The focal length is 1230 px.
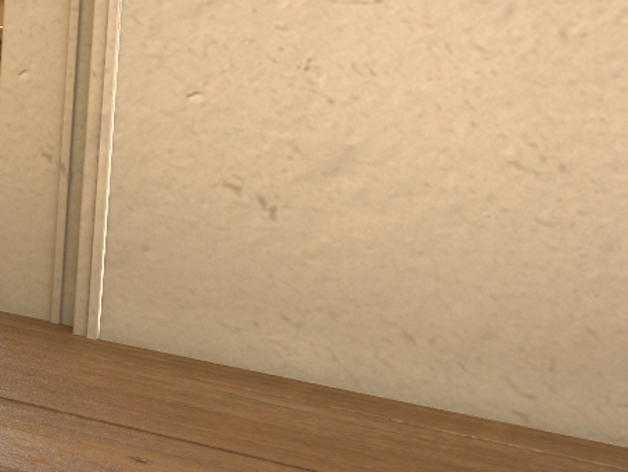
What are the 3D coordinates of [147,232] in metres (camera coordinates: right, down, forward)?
(-0.57, -0.01, 4.19)

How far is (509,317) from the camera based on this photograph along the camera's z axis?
3.82 meters

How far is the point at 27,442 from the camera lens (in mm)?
3294

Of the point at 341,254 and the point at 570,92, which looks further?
the point at 341,254

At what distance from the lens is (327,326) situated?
4020mm

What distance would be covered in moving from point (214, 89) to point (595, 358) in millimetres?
1468

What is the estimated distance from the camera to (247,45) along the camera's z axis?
13.0 feet

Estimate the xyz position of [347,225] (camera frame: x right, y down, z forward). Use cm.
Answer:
(11, -3, 395)

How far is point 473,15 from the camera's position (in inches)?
146

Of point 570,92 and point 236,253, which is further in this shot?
point 236,253

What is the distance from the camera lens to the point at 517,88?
3705mm

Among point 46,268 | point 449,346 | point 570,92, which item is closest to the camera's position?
point 570,92

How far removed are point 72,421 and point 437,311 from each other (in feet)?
3.87

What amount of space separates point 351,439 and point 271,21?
4.41ft

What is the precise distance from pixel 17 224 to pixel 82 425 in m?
1.24

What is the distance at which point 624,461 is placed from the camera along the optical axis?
11.9 feet

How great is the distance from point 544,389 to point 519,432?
0.15m

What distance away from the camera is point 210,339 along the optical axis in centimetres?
417

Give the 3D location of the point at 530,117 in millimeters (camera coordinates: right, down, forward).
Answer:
(645, -356, 3707)

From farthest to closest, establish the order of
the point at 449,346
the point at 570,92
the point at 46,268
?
the point at 46,268 → the point at 449,346 → the point at 570,92

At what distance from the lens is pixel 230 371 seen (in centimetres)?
410

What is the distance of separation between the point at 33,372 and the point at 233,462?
90cm

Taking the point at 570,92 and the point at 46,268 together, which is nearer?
the point at 570,92
